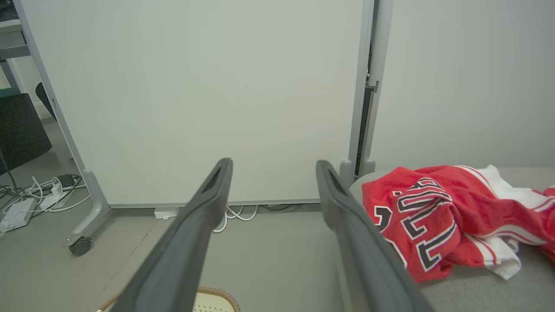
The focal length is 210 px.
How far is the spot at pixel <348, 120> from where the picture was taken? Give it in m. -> 0.677
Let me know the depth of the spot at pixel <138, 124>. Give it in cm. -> 69.7
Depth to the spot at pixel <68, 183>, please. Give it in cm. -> 109.7
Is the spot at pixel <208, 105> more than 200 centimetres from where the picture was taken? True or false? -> false
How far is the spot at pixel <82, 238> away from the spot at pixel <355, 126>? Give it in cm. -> 101.3
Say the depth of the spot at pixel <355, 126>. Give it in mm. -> 687
